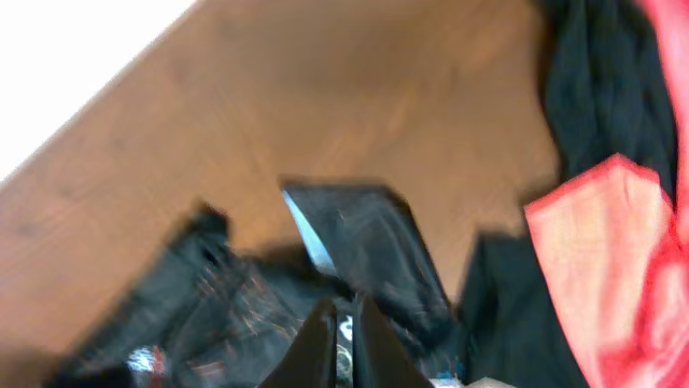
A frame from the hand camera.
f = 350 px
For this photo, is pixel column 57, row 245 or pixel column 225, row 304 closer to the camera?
Pixel column 225, row 304
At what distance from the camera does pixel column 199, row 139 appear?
Approx. 46.8 cm
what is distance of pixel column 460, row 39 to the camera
Approx. 40.3 cm
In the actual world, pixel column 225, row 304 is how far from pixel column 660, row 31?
Approx. 52.7 cm
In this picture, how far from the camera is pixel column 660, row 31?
Approx. 31.2 cm
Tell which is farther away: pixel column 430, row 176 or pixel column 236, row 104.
Pixel column 236, row 104
